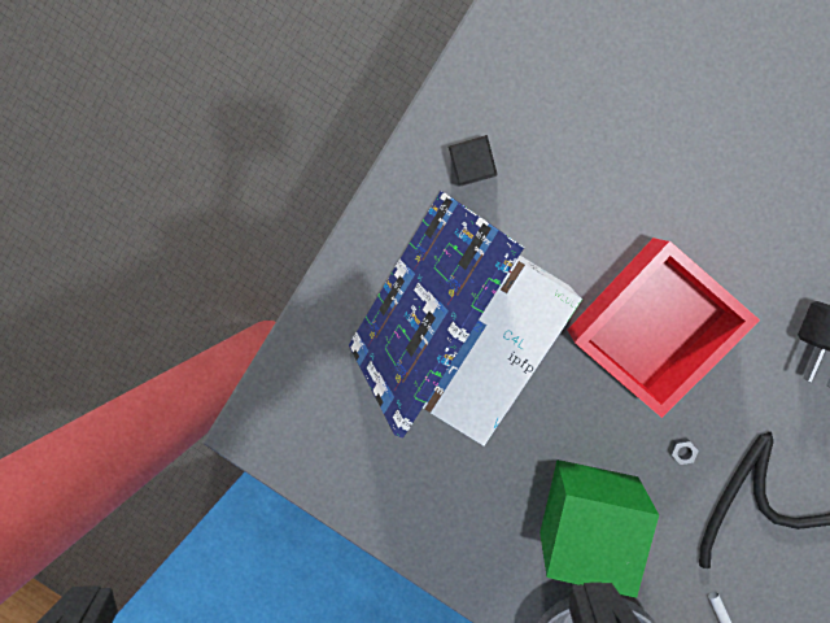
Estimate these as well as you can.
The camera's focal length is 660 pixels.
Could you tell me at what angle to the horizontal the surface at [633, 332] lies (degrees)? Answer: Around 0 degrees
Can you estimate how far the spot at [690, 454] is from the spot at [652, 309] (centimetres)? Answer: Around 8.8 centimetres
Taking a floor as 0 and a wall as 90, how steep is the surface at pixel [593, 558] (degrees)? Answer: Around 0 degrees
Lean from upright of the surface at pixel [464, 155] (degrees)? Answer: Around 90 degrees
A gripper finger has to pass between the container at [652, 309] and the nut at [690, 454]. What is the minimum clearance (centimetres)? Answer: Around 2.9 centimetres
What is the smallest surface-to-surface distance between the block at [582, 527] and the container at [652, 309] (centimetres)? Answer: Around 4.8 centimetres
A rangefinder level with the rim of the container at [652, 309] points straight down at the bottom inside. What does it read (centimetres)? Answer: Around 2.9 centimetres
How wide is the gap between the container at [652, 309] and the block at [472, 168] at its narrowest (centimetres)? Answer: Around 8.8 centimetres
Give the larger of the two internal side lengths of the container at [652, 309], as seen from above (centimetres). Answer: Around 6.0 centimetres
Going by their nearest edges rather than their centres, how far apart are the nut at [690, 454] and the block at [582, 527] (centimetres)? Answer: Around 2.3 centimetres
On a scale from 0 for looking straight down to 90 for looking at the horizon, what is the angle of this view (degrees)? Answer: Around 11 degrees
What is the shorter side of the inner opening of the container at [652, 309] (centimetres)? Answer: Around 5.1 centimetres
